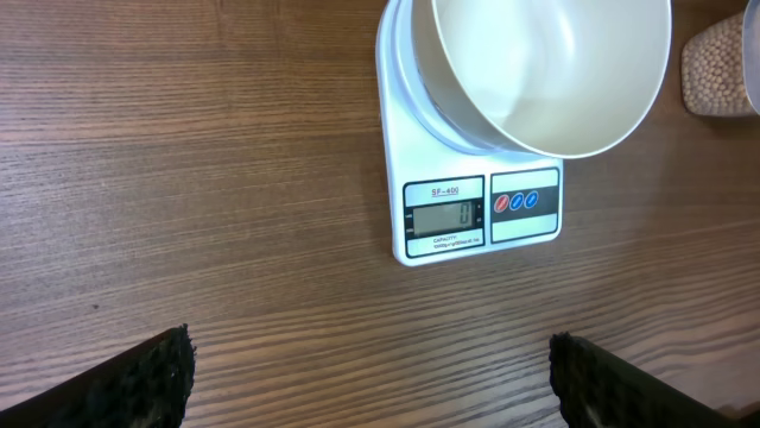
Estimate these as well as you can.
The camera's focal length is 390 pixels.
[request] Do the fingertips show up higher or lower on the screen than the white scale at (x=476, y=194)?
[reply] lower
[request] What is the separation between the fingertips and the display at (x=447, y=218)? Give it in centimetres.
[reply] 19.7cm
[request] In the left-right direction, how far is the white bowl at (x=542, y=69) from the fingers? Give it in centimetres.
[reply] 11.9cm to the right
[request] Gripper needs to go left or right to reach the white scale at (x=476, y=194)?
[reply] right
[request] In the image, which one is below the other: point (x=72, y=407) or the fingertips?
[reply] point (x=72, y=407)
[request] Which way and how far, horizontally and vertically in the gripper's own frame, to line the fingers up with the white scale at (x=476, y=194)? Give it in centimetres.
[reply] 7.2cm to the right; 4.1cm down
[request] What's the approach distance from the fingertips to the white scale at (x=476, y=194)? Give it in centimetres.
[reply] 19.6cm
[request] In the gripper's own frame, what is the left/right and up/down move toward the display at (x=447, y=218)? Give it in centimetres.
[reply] 4.9cm to the right; 5.5cm down
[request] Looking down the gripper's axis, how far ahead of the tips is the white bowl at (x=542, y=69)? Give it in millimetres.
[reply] 232mm
